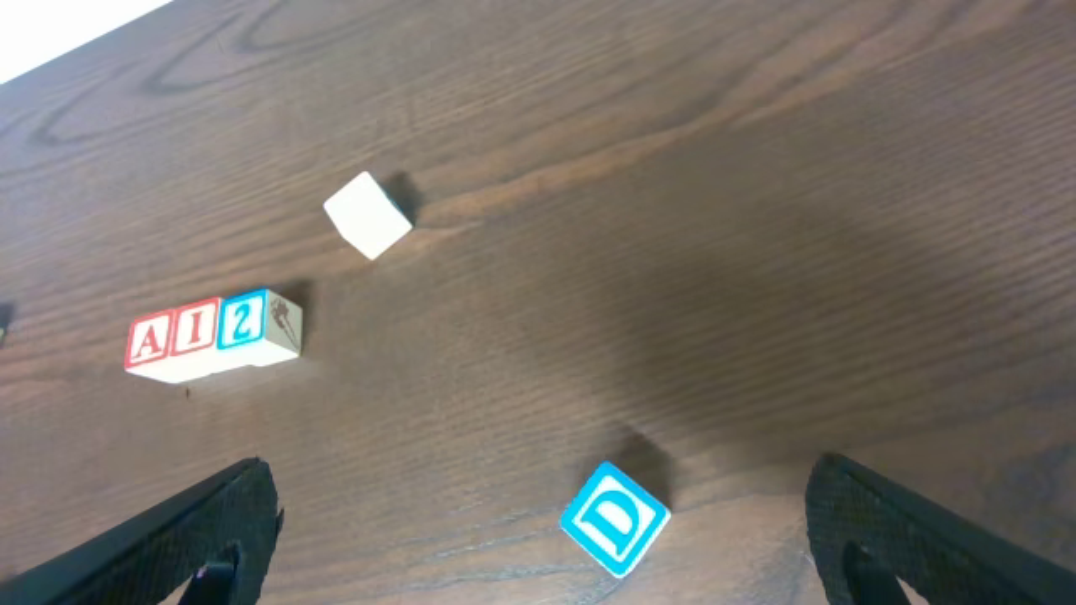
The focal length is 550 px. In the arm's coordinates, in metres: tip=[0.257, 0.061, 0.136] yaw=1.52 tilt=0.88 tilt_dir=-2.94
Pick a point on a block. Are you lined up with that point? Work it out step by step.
Block: pixel (614, 520)
Going straight down, the gripper lands at: (626, 522)
Gap right in the image ≈ -0.004 m
Gap up in the image ≈ 0.001 m
Image right, in the arm's axes = (cos(yaw), sin(yaw)) = (cos(1.52), sin(1.52)) = (0.051, 0.999)
Image up, in the arm's axes = (-sin(yaw), cos(yaw)) = (-0.999, 0.051)
Move = gap right × image right + gap up × image up = -0.004 × (0.051, 0.999) + 0.001 × (-0.999, 0.051) = (-0.001, -0.004) m
New position = tip + move = (0.257, 0.061) + (-0.001, -0.004) = (0.256, 0.057) m
Distance to move = √((-0.001)² + (-0.004)²) = 0.004 m
Lined up (within 0.02 m)? 0.004 < 0.02, so yes
